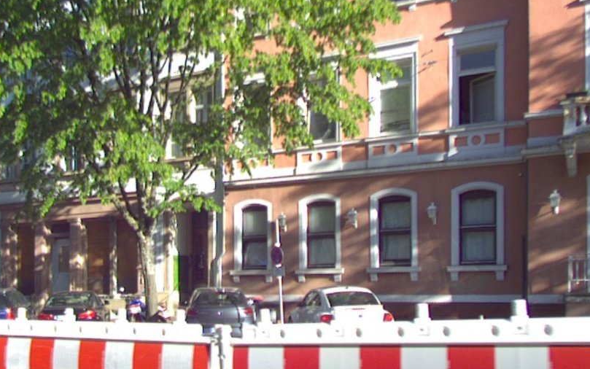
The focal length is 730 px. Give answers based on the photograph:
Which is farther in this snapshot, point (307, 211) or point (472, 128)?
point (307, 211)

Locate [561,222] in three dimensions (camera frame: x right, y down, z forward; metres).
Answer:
(6.54, 1.00, 19.49)

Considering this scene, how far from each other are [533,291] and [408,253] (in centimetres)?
374

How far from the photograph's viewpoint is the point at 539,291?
19489mm

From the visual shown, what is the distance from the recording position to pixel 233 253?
2378 cm

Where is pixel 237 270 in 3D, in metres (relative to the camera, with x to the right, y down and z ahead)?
(-1.87, 2.72, 23.53)

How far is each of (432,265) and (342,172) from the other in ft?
12.3

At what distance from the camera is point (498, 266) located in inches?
808

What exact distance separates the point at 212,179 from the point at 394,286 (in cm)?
699

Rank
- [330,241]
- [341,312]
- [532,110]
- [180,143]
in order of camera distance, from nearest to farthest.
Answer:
[341,312] < [532,110] < [180,143] < [330,241]

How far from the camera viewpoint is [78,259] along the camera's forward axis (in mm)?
26228

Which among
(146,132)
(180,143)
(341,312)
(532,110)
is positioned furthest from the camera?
(180,143)

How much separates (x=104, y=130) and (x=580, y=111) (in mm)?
12103

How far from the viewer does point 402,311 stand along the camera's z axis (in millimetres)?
21403

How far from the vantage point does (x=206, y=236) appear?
26004 millimetres

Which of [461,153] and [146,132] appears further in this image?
[461,153]

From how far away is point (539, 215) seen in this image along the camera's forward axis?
19725mm

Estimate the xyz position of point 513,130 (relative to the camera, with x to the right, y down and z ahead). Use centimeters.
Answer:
(570, -133, 2095)

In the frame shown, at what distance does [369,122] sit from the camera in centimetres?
2250

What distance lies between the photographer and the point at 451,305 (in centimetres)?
2087

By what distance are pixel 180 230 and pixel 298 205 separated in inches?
195

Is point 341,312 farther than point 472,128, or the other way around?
point 472,128

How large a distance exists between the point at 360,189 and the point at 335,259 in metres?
2.18
